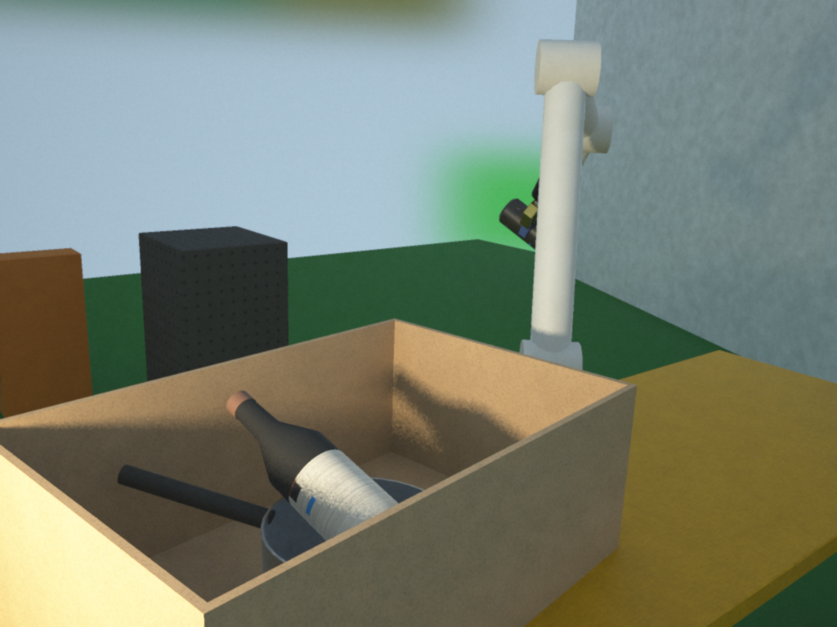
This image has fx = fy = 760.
How far off is the surface at (628, 31) from whoever took this picture? Tell me briefly.
=> 4776 millimetres, roughly.
By how much does the camera's distance to the surface at (249, 530) exceed its distance to the surface at (276, 521)? Tell me briefly.
=> Close to 157 millimetres.
What's the depth of the surface at (145, 376) in this frame? Tell me briefly.
=> 3281 millimetres from the camera.
Is the camera more than 1700 millimetres away from the surface at (616, 473)? Write 1 for yes and 0 for no.
=> 0
Compute the depth of the surface at (116, 351) in camera coordinates. Tell me briefly.
=> Roughly 3597 millimetres from the viewpoint.
What's the distance from my viewpoint to the surface at (565, 603)? Answer in a sentence.
=> It's roughly 856 millimetres from the lens.
